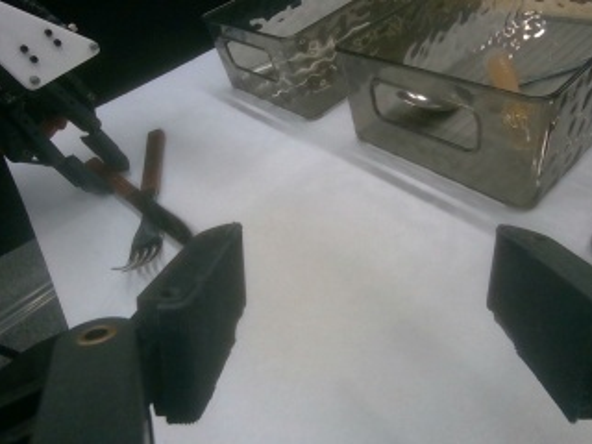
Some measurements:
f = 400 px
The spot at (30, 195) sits 40.4 cm from the camera.
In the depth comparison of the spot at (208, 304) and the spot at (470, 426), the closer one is the spot at (208, 304).
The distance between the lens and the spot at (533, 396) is 16.3 cm.
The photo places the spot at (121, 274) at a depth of 29.1 cm.
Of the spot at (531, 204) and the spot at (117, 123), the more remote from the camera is the spot at (117, 123).
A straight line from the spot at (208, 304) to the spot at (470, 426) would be 14.4 cm long.
